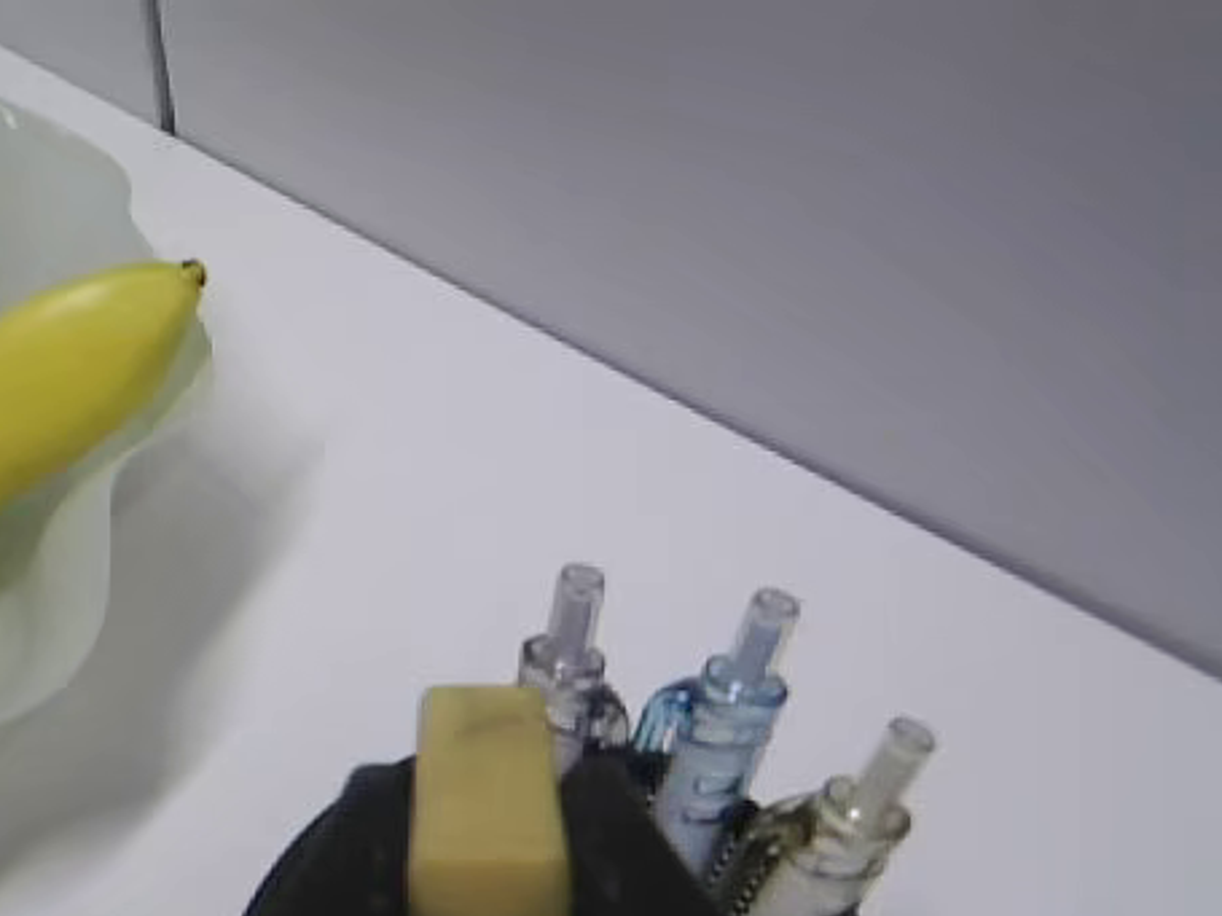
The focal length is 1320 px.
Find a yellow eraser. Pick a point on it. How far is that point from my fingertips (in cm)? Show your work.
Where the fingertips would meet: pixel (489, 872), depth ≈ 12.1 cm
Yellow eraser: pixel (490, 890), depth ≈ 9.6 cm
Forward = object depth - fingertip depth = 9.6 - 12.1 = -2.5 cm
Right of the fingertips ≈ 0.0 cm
Down from the fingertips ≈ -0.4 cm
Distance = √(forward² + right² + down²) = √((-2.5)² + 0.0² + (-0.4)²) = 2.5 cm
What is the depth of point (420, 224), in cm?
35.2
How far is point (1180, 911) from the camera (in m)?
0.267
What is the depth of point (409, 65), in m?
0.319
